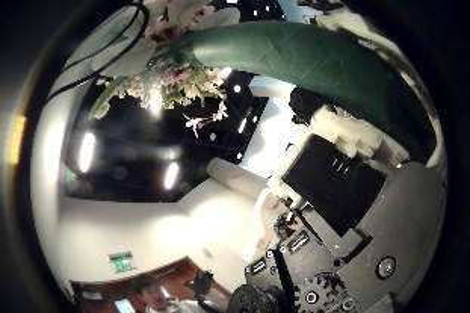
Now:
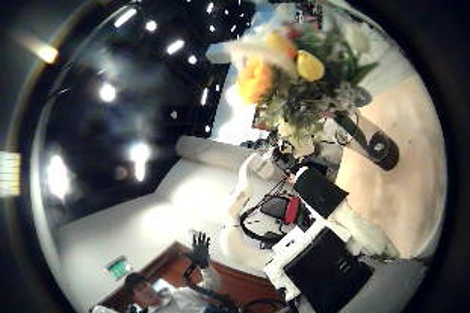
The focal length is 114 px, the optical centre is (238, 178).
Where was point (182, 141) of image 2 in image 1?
[214, 162]
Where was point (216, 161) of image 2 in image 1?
[242, 188]
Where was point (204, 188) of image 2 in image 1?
[226, 212]
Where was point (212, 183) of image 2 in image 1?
[234, 209]
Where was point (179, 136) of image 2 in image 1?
[212, 157]
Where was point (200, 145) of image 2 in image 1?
[230, 170]
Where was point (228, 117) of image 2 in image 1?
[260, 149]
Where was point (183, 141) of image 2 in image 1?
[215, 162]
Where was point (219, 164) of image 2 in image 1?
[245, 192]
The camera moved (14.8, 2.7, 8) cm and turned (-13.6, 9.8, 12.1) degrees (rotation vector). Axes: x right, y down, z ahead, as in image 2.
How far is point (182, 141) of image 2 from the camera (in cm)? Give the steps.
Same point in image 1: (214, 162)
Lens distortion: too large to triangulate
Depth by eye ≈ 296.5 cm
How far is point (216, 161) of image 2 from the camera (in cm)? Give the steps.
Same point in image 1: (242, 188)
Lens distortion: small
Corrected for the turn = (242, 188) rotated by (13.6, -9.8, -12.1) degrees = (222, 162)
Shift in x = 222 - 216 = 6 px, too small to triangulate
Depth by eye ≈ 273.2 cm
